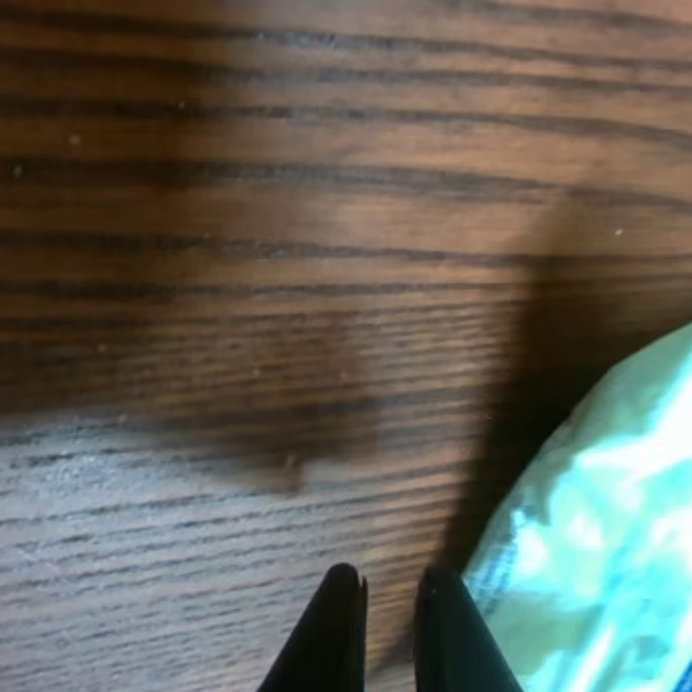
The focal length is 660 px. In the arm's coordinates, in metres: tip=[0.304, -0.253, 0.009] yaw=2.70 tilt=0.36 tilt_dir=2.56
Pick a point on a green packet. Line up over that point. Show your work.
Green packet: pixel (678, 575)
Where the gripper would land: (337, 512)
Offset right in the image ≈ 0.049 m
Offset up in the image ≈ -0.005 m
Image right, in the arm's axes = (cos(yaw), sin(yaw)) = (cos(2.70), sin(2.70)) = (-0.904, 0.427)
Image up, in the arm's axes = (-sin(yaw), cos(yaw)) = (-0.427, -0.904)
Move = offset right * image right + offset up * image up = 0.049 * (-0.904, 0.427) + (-0.005) * (-0.427, -0.904) = (-0.042, 0.025) m
Goal = tip + move = (0.304, -0.253) + (-0.042, 0.025) = (0.262, -0.228) m
Distance to move = sqrt((-0.042)^2 + 0.025^2) = 0.049 m
Lined up to begin with (within 0.02 m)? 0.049 >= 0.02, so no
